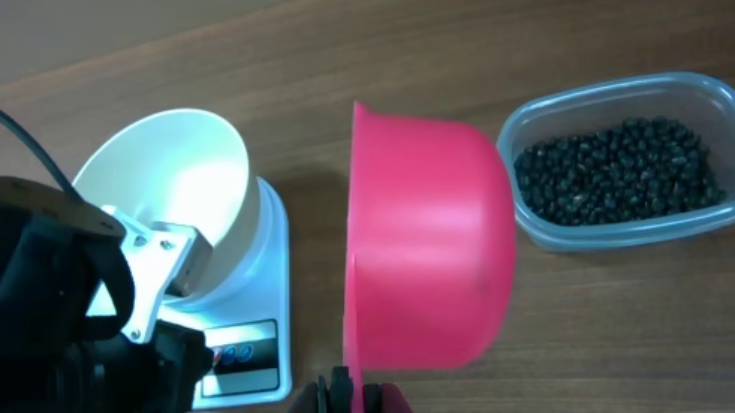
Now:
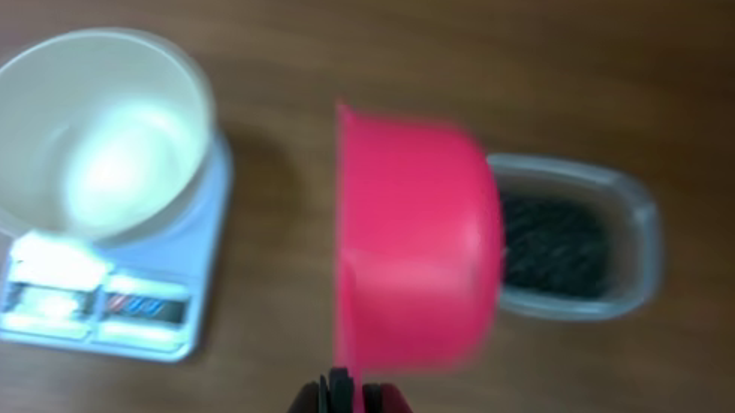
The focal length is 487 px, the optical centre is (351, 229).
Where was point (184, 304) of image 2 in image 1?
[276, 343]
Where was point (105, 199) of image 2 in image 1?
hidden
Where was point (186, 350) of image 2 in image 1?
[286, 387]
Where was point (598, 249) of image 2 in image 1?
[694, 156]
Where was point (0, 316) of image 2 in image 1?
hidden
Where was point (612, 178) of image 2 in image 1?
[678, 74]
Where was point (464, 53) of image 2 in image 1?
[483, 30]
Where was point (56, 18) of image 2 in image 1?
hidden
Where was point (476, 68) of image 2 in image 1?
[500, 38]
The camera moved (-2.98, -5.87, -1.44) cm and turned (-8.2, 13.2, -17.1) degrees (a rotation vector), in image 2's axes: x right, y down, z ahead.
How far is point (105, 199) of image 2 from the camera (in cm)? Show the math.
Same point in image 1: hidden, so can't triangulate
Estimated depth ≈ 39.6 cm
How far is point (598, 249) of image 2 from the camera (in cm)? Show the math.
Same point in image 1: (694, 156)
Lens distortion: small
With the camera's turn undone = (694, 156) rotated by (8.2, -13.2, 17.1) degrees = (567, 176)
Disparity in y = 176 - 249 = -73 px
Pixels from centre = 176 - 229 = -53 px
Depth = (focal length * move down - pixels from centre * move ahead) / disparity = (487 * (-5.87) - (-53) * (-1.44)) / (-73) = (-2858.69 - 76.32) / (-73) = -2935.01 / (-73) = 40.2 cm
